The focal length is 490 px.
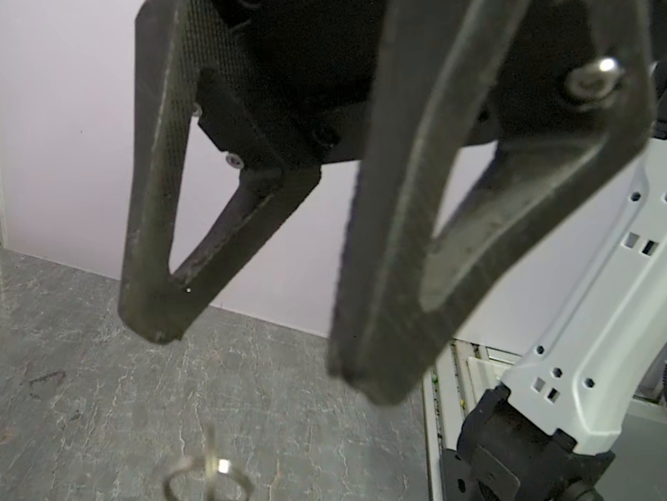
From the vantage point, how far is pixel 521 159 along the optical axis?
0.340 ft

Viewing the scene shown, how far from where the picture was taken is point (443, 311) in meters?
0.079

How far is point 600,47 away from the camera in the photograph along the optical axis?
0.306 feet

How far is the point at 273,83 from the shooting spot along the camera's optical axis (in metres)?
0.135

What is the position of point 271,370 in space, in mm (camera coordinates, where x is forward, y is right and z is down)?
(601, -80, 137)

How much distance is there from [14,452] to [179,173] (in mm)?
441

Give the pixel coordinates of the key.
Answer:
[209,463]

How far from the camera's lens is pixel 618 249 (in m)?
0.369

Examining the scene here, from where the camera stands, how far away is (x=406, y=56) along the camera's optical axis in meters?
0.070

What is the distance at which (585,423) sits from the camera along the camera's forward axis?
0.367 m

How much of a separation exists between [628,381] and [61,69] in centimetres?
71.9

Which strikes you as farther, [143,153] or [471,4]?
[143,153]

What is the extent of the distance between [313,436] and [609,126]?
479 millimetres

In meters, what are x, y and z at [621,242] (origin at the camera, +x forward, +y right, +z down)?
(0.368, 0.172, -0.004)

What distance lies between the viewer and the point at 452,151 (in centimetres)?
7.2

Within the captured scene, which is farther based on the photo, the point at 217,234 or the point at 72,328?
the point at 72,328

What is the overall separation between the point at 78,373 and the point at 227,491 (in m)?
0.219

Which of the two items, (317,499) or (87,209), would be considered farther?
(87,209)
